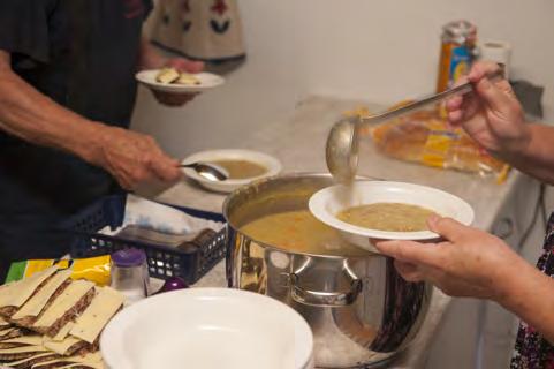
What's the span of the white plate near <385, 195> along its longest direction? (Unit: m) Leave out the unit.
0.22

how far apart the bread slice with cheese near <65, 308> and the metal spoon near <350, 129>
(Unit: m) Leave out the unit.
0.46

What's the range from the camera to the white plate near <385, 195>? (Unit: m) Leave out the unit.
1.50

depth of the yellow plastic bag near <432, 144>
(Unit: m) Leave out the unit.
2.09

